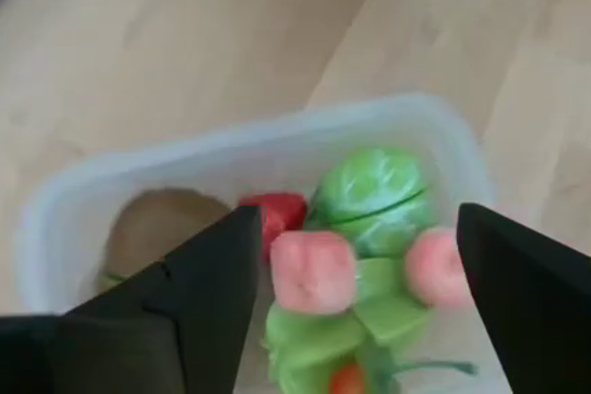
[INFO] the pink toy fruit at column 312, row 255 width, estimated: 3.0 cm.
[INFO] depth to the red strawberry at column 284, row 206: 17.6 cm.
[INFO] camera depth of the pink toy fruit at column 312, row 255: 16.0 cm.
